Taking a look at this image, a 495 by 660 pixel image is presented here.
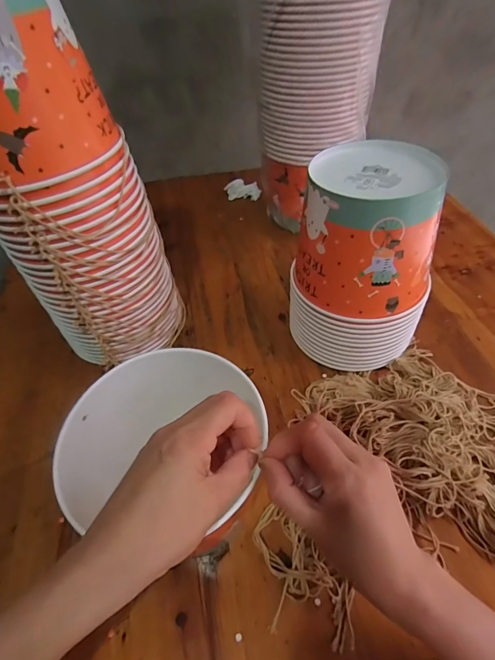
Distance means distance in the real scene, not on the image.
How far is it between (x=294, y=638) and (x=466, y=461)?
228mm

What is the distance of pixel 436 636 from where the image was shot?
0.225 meters

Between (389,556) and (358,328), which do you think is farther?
(358,328)

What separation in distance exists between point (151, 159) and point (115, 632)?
81.6cm

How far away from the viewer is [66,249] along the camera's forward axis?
0.356 metres

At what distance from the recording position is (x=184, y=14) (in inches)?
25.13

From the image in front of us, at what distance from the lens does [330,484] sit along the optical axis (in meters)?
0.227

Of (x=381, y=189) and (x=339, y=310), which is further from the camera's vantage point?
(x=339, y=310)

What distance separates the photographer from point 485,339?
1.583 feet

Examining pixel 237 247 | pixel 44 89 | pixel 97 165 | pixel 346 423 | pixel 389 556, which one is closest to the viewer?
pixel 389 556

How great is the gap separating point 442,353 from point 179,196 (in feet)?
1.971

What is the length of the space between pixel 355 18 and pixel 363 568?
55.8cm

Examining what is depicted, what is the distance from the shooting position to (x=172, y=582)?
336mm

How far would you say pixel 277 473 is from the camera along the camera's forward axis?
24.7cm

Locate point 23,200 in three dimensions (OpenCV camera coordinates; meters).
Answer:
(-0.194, -0.112, 0.318)

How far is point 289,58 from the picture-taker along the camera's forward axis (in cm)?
48.2

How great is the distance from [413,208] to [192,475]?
299 mm

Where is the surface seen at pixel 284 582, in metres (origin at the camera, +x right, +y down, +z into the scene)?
(0.033, 0.225, 0.326)

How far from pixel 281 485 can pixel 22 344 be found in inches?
18.25

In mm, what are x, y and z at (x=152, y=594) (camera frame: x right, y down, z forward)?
(-86, 241, 334)

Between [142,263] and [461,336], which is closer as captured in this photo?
[142,263]

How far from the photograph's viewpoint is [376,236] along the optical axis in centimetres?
33.8

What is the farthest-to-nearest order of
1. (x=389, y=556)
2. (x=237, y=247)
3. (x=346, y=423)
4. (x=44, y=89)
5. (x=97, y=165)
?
(x=237, y=247) > (x=346, y=423) > (x=97, y=165) > (x=44, y=89) > (x=389, y=556)
